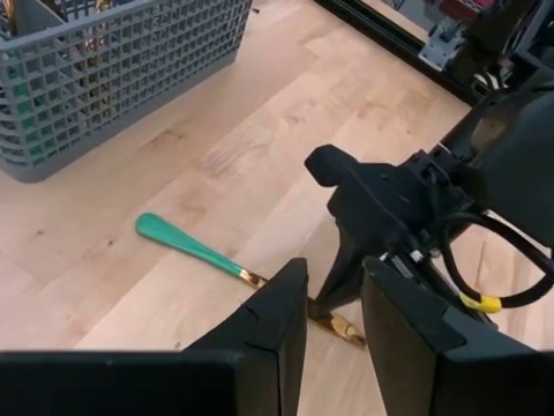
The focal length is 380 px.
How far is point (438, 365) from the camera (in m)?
0.06
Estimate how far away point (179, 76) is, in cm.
39.6
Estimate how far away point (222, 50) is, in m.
0.44
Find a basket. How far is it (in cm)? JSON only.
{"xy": [44, 88], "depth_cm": 25.2}
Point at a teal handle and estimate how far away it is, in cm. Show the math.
Position in the image: (155, 227)
Opposite edges: (138, 220), (232, 261)
Span in the image = √((232 − 138)² + (261 − 220)²) = 103 px
Actual span ≈ 8.6 cm
Depth = focal length × actual span / span in the image = 380 × 8.6 / 103 = 31.7 cm
